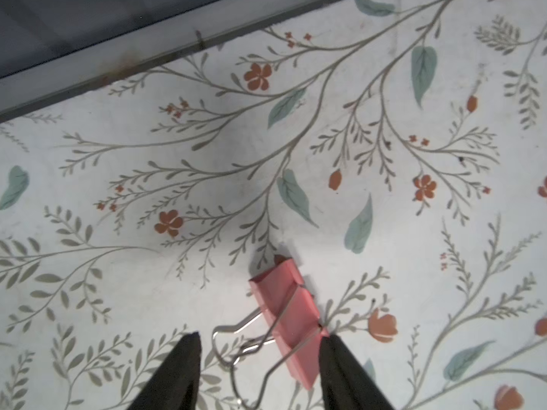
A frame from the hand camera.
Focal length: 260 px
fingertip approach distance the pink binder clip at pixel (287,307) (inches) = 1.3
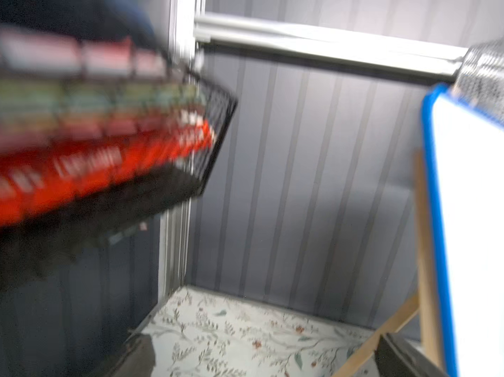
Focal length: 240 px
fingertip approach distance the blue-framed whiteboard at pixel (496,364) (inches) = 1.6
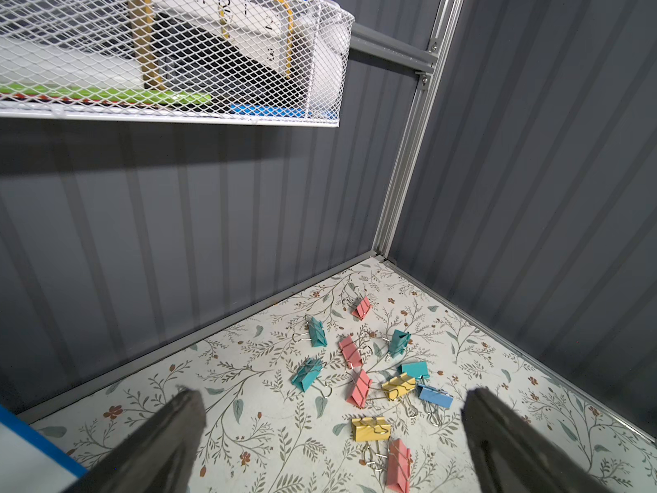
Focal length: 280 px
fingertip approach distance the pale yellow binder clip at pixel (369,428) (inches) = 6.7
